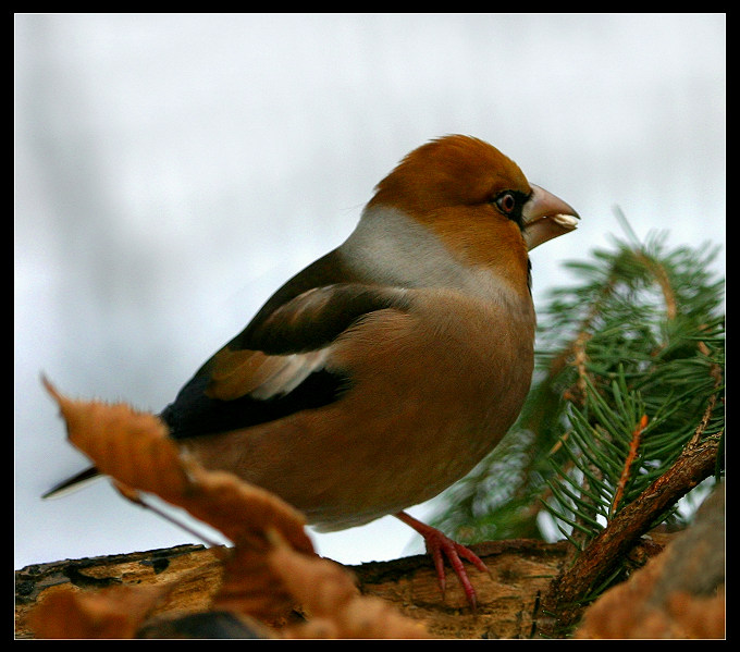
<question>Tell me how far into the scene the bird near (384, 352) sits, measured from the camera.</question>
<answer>I'd estimate 33.4 centimetres.</answer>
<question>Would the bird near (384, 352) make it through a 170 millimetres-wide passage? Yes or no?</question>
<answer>Yes</answer>
